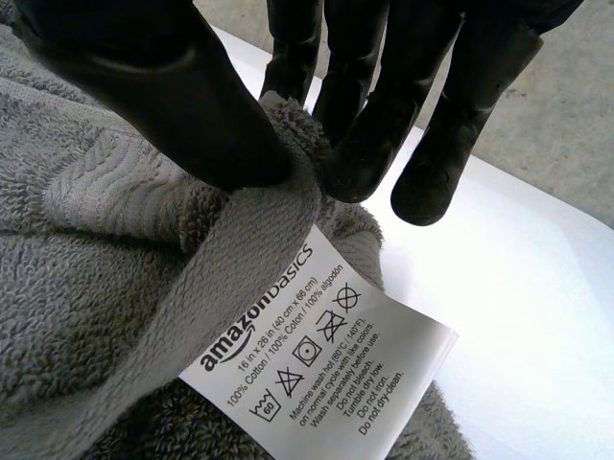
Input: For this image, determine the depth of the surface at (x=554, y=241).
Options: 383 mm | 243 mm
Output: 383 mm
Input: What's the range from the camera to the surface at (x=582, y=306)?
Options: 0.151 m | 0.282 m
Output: 0.282 m
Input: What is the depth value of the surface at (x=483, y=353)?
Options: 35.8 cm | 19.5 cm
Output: 19.5 cm
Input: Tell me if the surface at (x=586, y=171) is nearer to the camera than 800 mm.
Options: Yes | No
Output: Yes
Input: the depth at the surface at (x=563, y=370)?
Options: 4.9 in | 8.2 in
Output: 8.2 in
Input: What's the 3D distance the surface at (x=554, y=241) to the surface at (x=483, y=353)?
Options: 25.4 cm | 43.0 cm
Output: 25.4 cm
